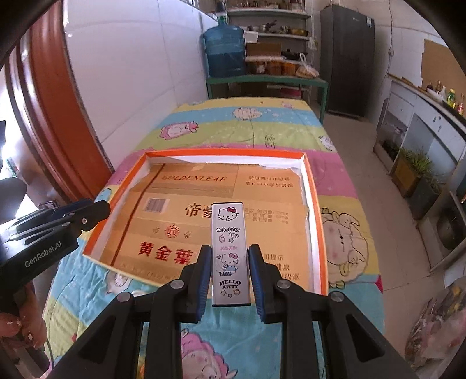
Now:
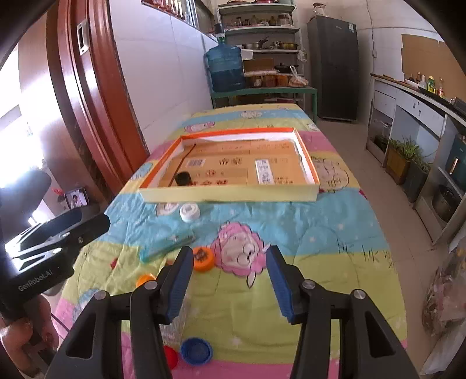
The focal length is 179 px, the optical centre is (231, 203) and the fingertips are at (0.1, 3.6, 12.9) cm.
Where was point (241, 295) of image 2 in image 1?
out of view
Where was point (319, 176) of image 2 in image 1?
[329, 255]
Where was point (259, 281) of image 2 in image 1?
out of view
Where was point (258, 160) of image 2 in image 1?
[243, 213]
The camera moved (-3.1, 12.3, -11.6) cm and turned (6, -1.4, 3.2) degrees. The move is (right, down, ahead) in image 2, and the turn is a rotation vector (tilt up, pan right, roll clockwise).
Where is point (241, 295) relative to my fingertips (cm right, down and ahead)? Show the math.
Match in image 1: out of view, so can't triangulate
Depth ≈ 17.2 cm
Right of the camera ≈ 1.0 cm
Down from the camera ≈ 9.7 cm
From the fingertips = (right, down, depth) - fingertips = (1.0, 9.7, 17.2) - (0.1, 3.6, 12.9) = (0.9, 6.1, 4.3) cm
If I closed now, would that point be between the fingertips? no
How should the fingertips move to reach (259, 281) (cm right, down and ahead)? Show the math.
Match in image 1: out of view, so can't triangulate
Depth ≈ 18.1 cm
Right of the camera ≈ 3.1 cm
Down from the camera ≈ 8.5 cm
From the fingertips = (right, down, depth) - fingertips = (3.1, 8.5, 18.1) - (0.1, 3.6, 12.9) = (3.0, 4.9, 5.2) cm
If I closed now, would that point be between the fingertips? no
